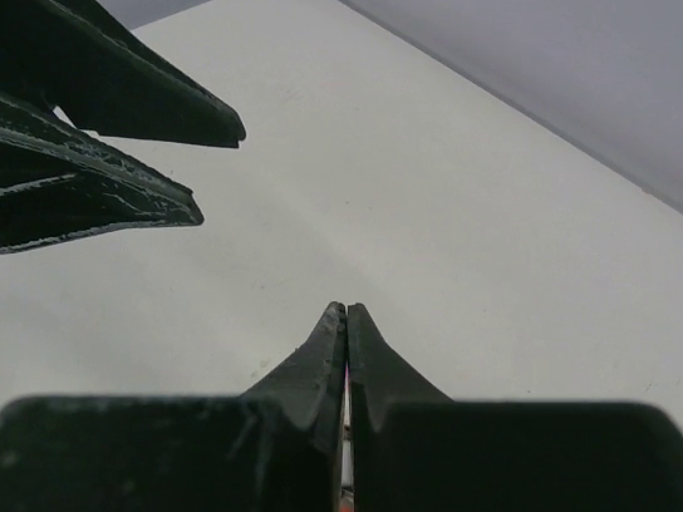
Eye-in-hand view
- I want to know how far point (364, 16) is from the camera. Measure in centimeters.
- Roughly 79.6 cm.
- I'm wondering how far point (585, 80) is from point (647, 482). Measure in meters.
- Roughly 0.695 m.
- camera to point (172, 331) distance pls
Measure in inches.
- Roughly 18.1 in.
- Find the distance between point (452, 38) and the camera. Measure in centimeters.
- Roughly 72.5 cm.
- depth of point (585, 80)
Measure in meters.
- Roughly 0.613 m.
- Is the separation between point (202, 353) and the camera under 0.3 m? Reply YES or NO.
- NO.
